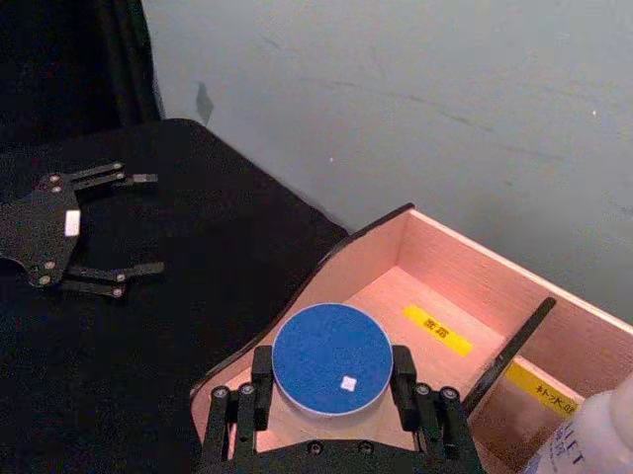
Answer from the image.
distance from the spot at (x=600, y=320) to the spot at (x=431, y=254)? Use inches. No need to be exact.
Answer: Approx. 4 in.
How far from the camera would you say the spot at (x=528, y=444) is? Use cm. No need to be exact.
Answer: Approx. 21 cm.
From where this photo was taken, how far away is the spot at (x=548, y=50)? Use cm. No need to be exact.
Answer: Approx. 25 cm.
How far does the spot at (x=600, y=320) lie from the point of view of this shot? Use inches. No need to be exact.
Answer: Approx. 8 in.
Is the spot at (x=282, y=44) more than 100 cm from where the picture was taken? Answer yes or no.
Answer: No.
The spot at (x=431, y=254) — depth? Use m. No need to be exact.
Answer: Approx. 0.28 m.
